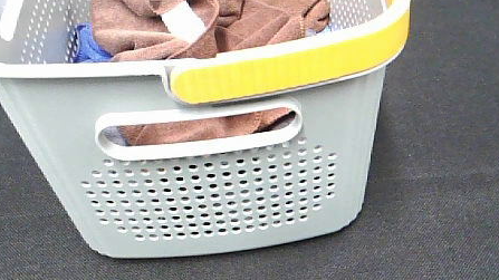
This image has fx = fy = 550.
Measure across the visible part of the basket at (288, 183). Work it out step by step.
Real span: about 22.6 cm
Opposite edges: (5, 108), (377, 108)
Span in pixels = 377 - 5 = 372 px
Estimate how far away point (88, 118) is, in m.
0.321
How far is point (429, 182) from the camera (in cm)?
47.7
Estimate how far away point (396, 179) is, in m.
0.482
